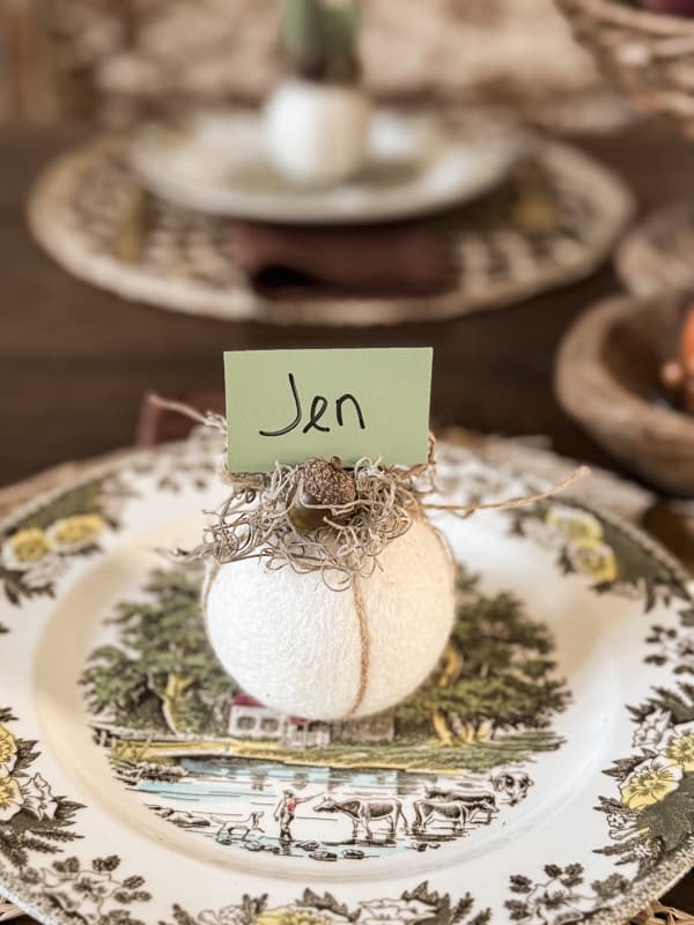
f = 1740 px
Between the blurred background plate seen at 375,194 and the green place card seen at 326,405, the one lying at greater depth is the blurred background plate.
The bigger of the two, the green place card seen at 326,405 or the woven placemat seen at 209,275, is the woven placemat.
The length of the blurred background plate seen at 375,194 is about 0.226 metres.
The woven placemat seen at 209,275 sits 0.954 metres from the camera.
